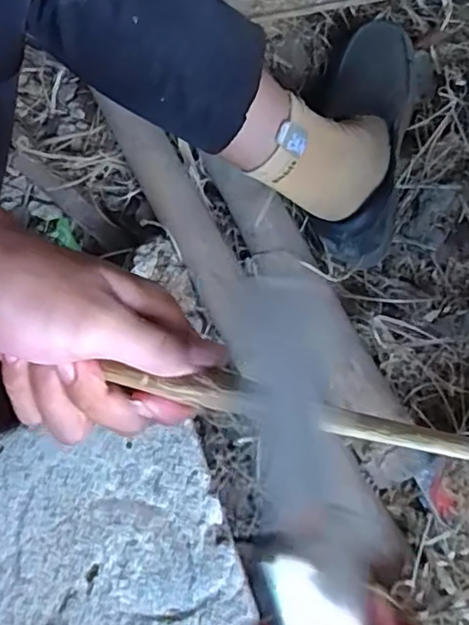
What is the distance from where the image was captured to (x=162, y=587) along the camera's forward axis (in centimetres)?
45.3

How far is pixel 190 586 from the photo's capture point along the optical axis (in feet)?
1.493

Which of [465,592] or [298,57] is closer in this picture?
[465,592]

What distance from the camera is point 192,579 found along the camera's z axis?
45.6 cm

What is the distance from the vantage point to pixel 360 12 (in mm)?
644

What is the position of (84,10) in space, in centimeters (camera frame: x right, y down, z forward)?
(-10.8, -21.5, 38.7)

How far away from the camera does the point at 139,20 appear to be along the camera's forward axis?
1.283 feet

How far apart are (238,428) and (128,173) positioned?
26.4 centimetres

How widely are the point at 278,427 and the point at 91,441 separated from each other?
162 mm

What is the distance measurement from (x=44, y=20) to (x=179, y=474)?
1.117ft

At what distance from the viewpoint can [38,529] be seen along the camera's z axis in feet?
1.481

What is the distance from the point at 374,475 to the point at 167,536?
0.174m

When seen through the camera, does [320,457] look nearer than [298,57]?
Yes

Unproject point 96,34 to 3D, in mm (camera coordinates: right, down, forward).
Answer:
(-102, -203, 400)

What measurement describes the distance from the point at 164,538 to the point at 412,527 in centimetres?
21.7

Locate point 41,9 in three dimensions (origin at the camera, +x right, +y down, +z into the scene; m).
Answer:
(-0.141, -0.219, 0.392)

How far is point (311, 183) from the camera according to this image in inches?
20.75

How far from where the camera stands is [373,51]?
1.998ft

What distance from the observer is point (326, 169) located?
52.2cm

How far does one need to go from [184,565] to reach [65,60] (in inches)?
14.60
